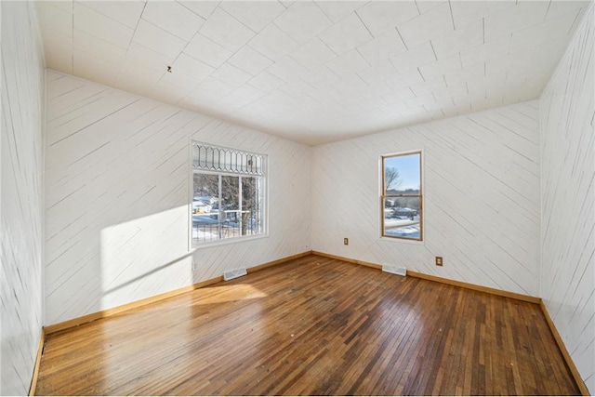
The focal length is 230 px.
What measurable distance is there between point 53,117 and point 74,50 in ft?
2.50

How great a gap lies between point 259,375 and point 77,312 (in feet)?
7.04

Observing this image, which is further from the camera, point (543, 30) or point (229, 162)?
point (229, 162)

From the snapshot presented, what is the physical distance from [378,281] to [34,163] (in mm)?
4224

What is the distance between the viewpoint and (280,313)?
2604mm

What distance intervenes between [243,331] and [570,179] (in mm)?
3253

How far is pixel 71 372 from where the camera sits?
1740 mm

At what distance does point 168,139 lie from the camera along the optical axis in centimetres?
308

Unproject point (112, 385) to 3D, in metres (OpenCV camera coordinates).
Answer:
(-1.33, 1.34, 1.62)

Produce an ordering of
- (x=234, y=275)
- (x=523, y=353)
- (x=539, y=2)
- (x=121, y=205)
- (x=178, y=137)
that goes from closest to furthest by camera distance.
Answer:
1. (x=539, y=2)
2. (x=523, y=353)
3. (x=121, y=205)
4. (x=178, y=137)
5. (x=234, y=275)

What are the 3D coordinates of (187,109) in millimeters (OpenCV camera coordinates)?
(-1580, -1280, 3238)

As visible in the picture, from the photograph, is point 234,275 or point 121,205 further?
point 234,275

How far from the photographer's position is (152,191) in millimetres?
2932

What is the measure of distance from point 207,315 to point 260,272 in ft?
4.97

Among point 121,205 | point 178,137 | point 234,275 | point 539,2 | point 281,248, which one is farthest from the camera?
point 281,248

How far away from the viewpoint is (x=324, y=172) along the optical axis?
5.18 m

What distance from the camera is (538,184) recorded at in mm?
2900

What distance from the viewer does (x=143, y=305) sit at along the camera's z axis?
2809 mm

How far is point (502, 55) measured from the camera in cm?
203

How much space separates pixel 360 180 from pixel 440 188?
1411 mm

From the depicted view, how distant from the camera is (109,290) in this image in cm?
258

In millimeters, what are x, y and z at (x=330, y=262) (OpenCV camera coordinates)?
(689, 1340, 4715)

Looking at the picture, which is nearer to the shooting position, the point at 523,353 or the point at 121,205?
the point at 523,353
